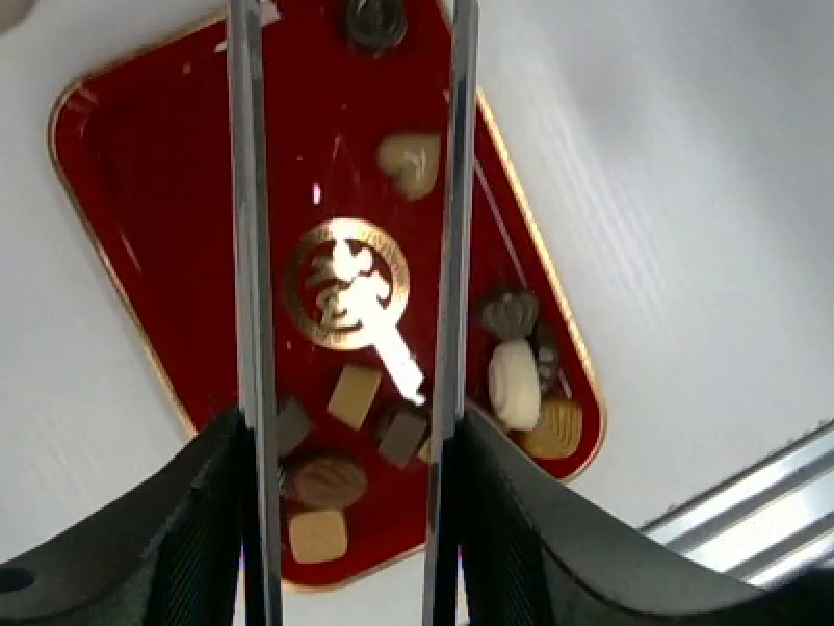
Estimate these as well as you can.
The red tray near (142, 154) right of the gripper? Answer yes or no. no
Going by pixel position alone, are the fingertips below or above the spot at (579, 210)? below
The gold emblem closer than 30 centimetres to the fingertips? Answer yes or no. yes
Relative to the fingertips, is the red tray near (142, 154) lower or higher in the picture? higher
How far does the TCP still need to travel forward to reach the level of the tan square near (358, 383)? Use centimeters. 12.5
